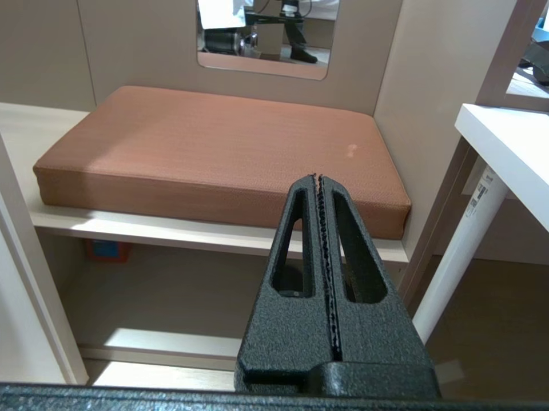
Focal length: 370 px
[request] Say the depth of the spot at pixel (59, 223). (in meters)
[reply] I'd say 0.661 meters.
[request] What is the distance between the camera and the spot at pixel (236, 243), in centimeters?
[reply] About 66.4 centimeters from the camera.
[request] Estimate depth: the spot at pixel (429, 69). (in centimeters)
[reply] The depth is 65.5 centimeters.
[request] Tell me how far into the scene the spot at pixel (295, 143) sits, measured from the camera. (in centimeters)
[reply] The camera is 80.2 centimeters from the spot at pixel (295, 143).
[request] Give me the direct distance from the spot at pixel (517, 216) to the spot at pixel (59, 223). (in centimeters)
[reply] Straight line: 137.6 centimeters.
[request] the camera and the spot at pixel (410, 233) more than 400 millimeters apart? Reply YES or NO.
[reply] YES
